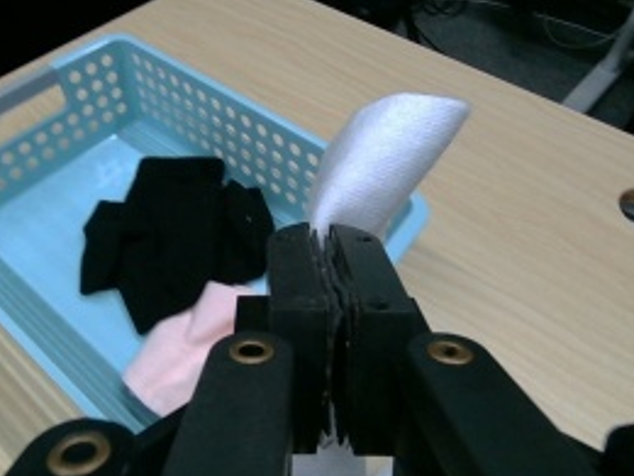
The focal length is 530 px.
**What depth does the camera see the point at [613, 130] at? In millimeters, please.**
497 mm.

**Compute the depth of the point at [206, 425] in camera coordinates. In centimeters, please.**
5.7 cm.

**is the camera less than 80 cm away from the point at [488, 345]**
Yes.

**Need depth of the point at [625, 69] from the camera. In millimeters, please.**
1655 mm.

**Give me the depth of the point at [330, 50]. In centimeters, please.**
55.6 cm.

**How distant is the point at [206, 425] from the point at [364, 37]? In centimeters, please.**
57.0 cm.

